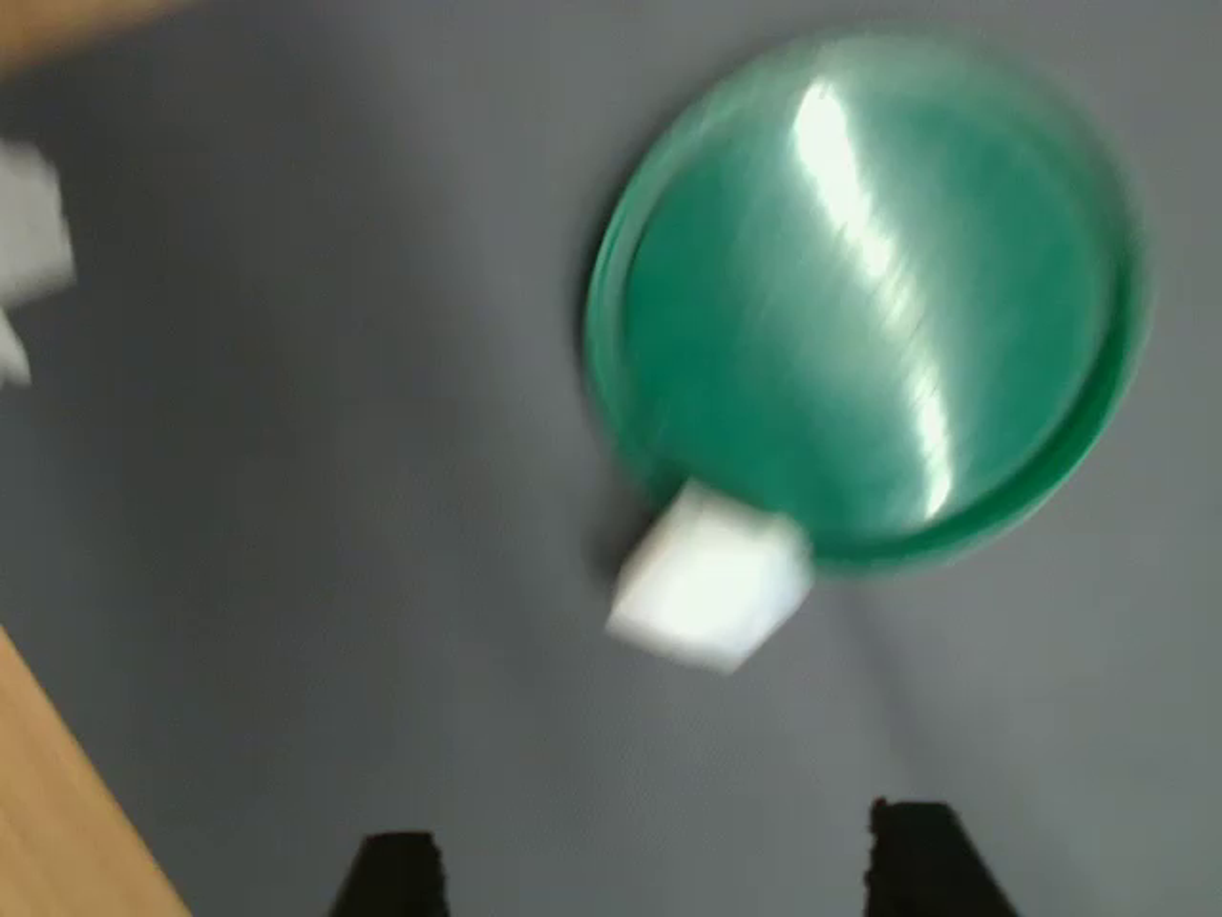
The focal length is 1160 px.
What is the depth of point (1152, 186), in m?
0.184
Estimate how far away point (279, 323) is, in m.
0.182
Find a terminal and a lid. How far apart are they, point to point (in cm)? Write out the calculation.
Terminal: pixel (707, 579), depth ≈ 18.5 cm
Lid: pixel (860, 308), depth ≈ 18.4 cm
Gap in the image plane ≈ 4.9 cm
Depth gap = 18.5 - 18.4 = 0.1 cm
Distance = √(gap in the image plane² + depth gap²) = √(4.9² + 0.1²) = 4.9 cm
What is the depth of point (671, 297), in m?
0.182
